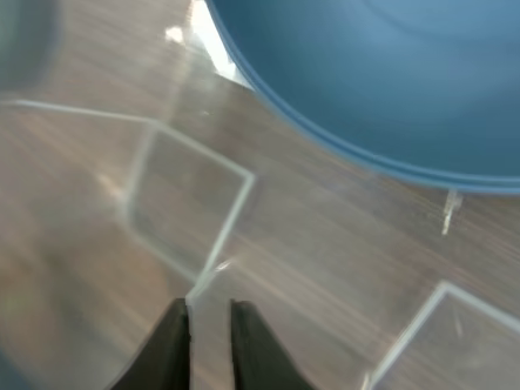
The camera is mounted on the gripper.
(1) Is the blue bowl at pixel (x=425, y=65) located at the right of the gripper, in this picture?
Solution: Yes.
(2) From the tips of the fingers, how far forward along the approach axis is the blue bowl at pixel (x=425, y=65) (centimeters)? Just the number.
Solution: 10.2
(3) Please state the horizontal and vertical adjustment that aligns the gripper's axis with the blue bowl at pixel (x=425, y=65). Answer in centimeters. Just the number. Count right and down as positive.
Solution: [9.1, -4.7]
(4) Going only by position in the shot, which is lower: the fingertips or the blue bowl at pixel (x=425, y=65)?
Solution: The fingertips.
